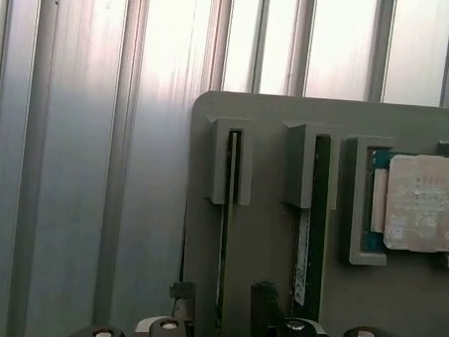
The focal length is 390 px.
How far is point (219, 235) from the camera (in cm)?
18.1
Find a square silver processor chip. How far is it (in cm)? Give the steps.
Location: (430, 199)
Endpoints: (425, 252), (433, 156)
Apparent size = sqrt((433 - 425)^2 + (252 - 156)^2) = 96 px
Real size ≈ 4.3 cm
Distance = focal length * real size / apparent size = 390 * 4.3 / 96 = 17.5 cm
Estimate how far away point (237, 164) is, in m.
0.16
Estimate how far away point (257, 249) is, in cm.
18.2
